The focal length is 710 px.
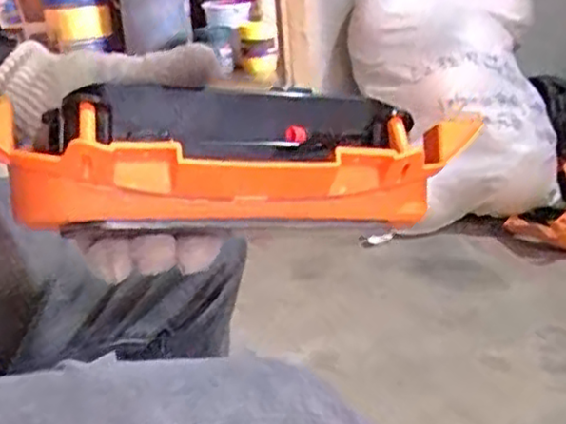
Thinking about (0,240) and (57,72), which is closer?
(57,72)

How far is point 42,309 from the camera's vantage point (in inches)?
19.75

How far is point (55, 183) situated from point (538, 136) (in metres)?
1.76

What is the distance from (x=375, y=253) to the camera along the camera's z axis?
158.7cm

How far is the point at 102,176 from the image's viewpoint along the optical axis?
329mm

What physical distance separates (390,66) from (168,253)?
164.1 cm

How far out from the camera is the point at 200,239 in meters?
0.37

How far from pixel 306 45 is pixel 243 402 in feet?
6.75

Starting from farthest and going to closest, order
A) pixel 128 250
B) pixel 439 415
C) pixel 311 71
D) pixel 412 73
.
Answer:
pixel 311 71 > pixel 412 73 > pixel 439 415 > pixel 128 250

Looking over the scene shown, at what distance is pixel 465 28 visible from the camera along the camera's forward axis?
6.613 ft

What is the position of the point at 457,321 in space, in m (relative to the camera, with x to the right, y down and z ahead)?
(0.323, 0.204, 1.317)

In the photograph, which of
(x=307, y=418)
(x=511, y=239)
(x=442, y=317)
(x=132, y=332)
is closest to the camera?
(x=307, y=418)

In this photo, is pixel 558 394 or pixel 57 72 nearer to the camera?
pixel 57 72

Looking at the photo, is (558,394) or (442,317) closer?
(558,394)

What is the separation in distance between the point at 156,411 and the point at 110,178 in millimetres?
108

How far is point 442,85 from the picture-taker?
1.98 metres

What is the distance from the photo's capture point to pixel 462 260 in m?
1.53

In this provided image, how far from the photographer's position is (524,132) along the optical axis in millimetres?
1854

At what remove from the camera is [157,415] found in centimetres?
28.8

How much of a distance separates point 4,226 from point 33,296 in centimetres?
5.3

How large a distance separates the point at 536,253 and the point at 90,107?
1.40 m

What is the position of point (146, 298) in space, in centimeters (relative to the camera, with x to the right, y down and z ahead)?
(-10.8, 6.8, 55.6)

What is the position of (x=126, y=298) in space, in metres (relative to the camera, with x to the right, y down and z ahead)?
(-0.118, 0.066, 0.536)
